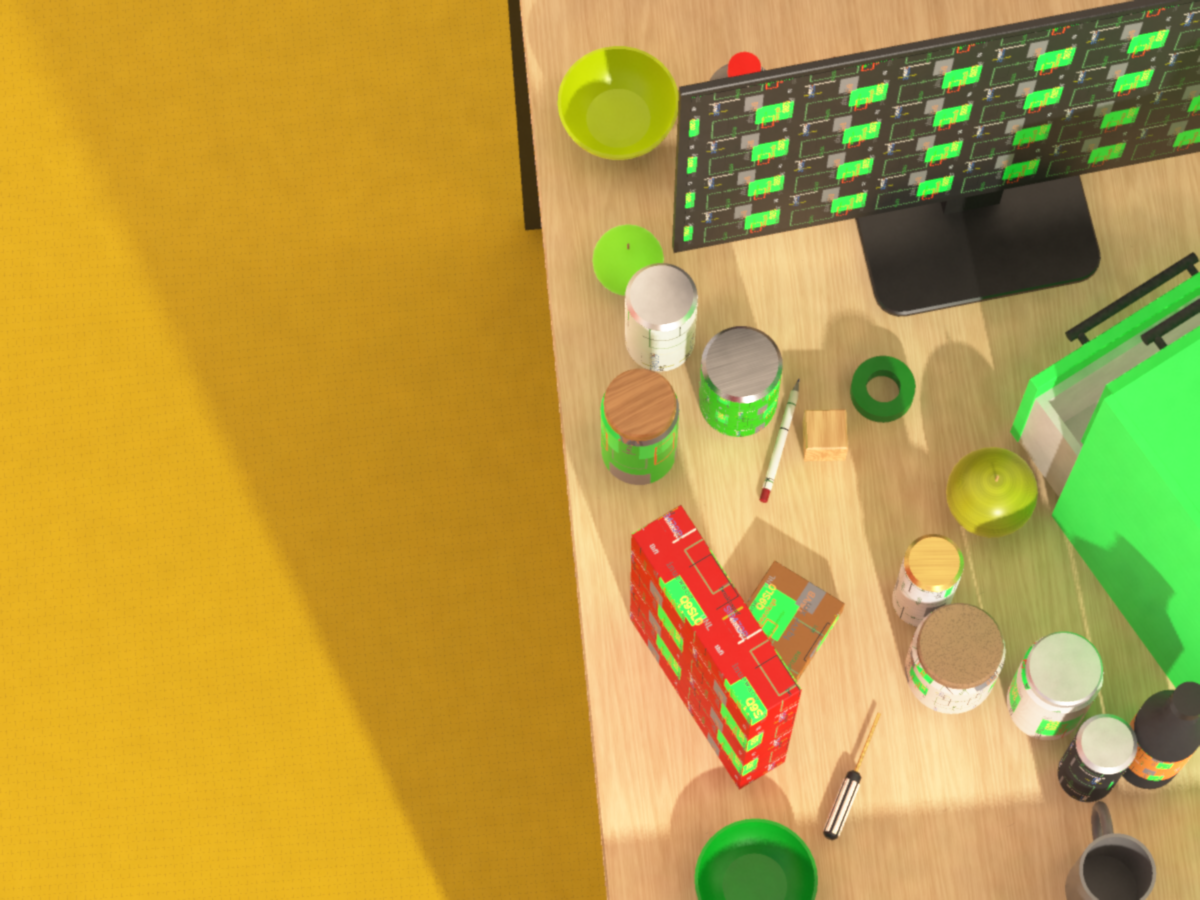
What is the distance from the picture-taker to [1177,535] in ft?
8.881

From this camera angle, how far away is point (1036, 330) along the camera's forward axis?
3.062m

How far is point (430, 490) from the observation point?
3921 mm

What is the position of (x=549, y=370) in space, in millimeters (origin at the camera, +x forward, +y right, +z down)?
(3967, -62, -97)

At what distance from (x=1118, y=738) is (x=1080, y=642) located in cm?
9.0

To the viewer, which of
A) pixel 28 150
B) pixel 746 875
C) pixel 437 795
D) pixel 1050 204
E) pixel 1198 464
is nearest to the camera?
pixel 1198 464

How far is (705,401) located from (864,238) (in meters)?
0.240

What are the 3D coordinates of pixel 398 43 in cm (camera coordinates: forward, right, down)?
(410.0, -25.5, -51.5)

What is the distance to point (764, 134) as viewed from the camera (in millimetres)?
2781

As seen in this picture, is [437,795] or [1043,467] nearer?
[1043,467]

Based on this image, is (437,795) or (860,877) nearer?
(860,877)

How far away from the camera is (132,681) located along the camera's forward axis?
385.2cm

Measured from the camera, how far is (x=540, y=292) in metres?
3.997

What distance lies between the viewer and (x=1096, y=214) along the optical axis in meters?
3.097

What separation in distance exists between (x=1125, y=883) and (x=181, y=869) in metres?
1.309

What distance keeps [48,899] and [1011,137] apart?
1.558 metres

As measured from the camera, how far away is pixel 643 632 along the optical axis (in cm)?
294.6
